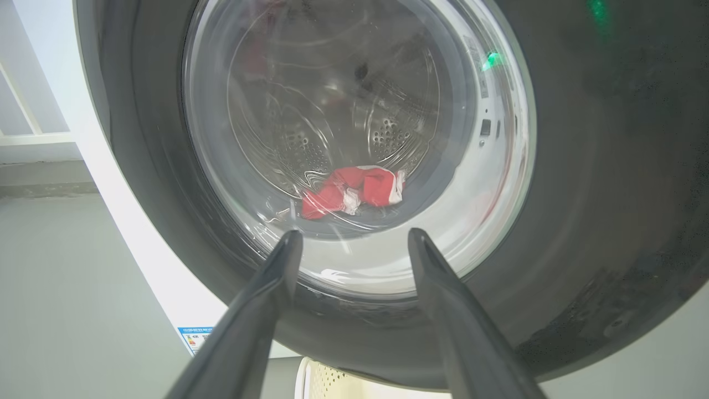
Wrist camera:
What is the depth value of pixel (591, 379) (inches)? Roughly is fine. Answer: About 18 inches.
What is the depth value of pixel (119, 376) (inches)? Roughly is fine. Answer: About 19 inches.
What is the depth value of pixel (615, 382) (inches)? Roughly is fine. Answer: About 17 inches.
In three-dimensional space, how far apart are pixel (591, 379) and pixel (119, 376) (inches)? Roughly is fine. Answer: About 34 inches.
